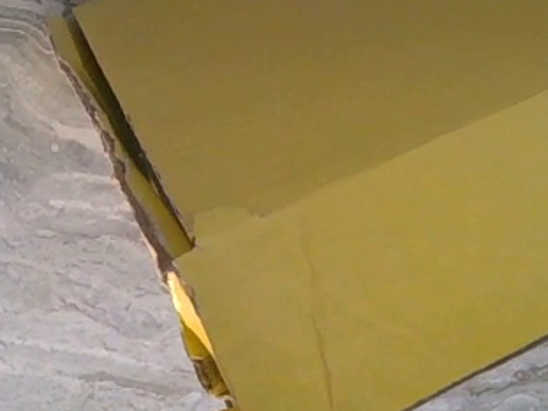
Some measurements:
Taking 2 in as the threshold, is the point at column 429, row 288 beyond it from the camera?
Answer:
Yep
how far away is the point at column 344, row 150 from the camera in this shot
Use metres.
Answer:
0.09 m
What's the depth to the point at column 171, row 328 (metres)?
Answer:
0.26 m
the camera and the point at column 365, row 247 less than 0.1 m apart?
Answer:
Yep
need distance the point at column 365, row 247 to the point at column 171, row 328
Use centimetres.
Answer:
19 cm
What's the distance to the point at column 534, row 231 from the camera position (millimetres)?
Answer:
82 mm
